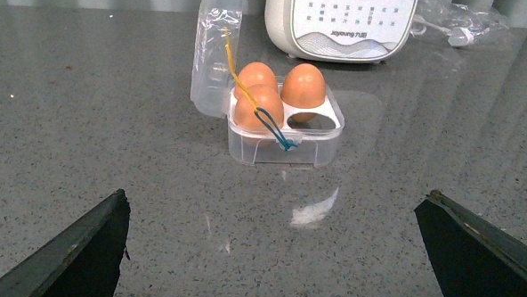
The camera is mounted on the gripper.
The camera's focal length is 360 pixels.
Prompt: Measured only along the gripper's pointing direction, how far away from the fingertips is the top egg at <256, 73>?
Response: 23.1cm

